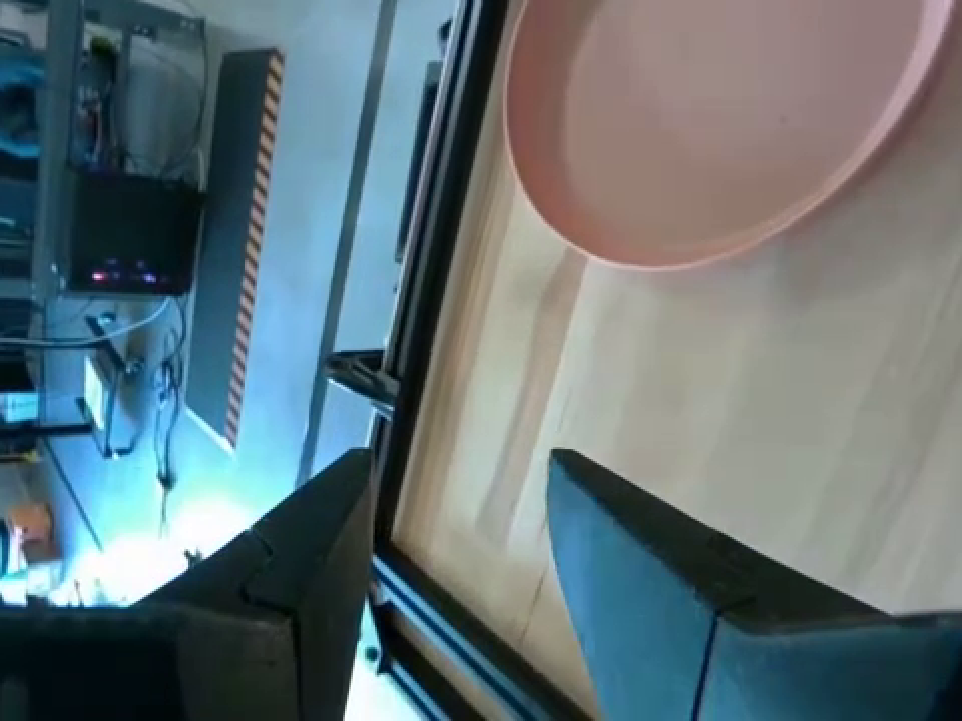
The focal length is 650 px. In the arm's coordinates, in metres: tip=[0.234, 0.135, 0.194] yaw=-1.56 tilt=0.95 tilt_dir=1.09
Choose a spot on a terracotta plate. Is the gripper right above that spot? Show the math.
Terracotta plate: pixel (706, 111)
Where the gripper would land: (869, 428)
Offset right in the image ≈ -0.055 m
Offset up in the image ≈ 0.138 m
Image right, in the arm's axes = (cos(yaw), sin(yaw)) = (cos(-1.56), sin(-1.56)) = (0.011, -1.000)
Image up, in the arm's axes = (-sin(yaw), cos(yaw)) = (1.000, 0.011)
Move = offset right * image right + offset up * image up = -0.055 * (0.011, -1.000) + 0.138 * (1.000, 0.011) = (0.137, 0.057) m
Target = tip + move = (0.234, 0.135) + (0.137, 0.057) = (0.371, 0.192) m
Distance to move = sqrt(0.137^2 + 0.057^2) = 0.148 m
Lined up (within 0.02 m)? 0.148 >= 0.02, so no
